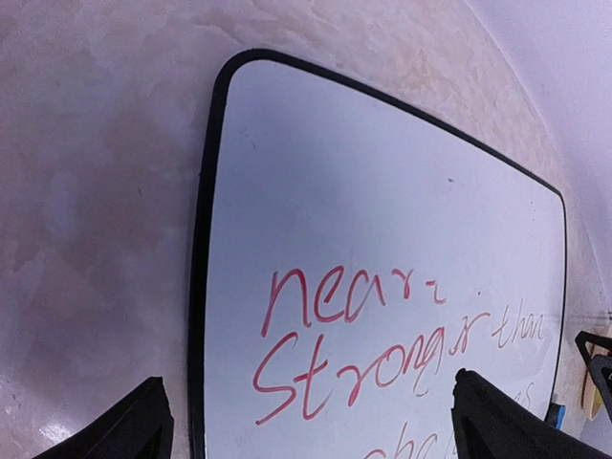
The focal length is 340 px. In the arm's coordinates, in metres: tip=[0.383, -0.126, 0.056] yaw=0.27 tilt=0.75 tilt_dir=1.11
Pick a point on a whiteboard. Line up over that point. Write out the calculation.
Whiteboard: pixel (379, 255)
Where the gripper would land: (253, 360)
Offset right in the picture ≈ 0.070 m
Offset up in the picture ≈ 0.042 m
Picture right, in the arm's axes = (cos(yaw), sin(yaw)) = (cos(0.27), sin(0.27)) = (0.964, 0.267)
Picture up, in the arm's axes = (-sin(yaw), cos(yaw)) = (-0.267, 0.964)
Move = offset right · picture right + offset up · picture up = 0.070 · (0.964, 0.267) + 0.042 · (-0.267, 0.964) = (0.056, 0.059) m
Target = tip + move = (0.383, -0.126) + (0.056, 0.059) = (0.439, -0.067) m
Length of the move = √(0.056² + 0.059²) = 0.081 m
Lined up to begin with (within 0.02 m)? 0.081 ≥ 0.02, so no
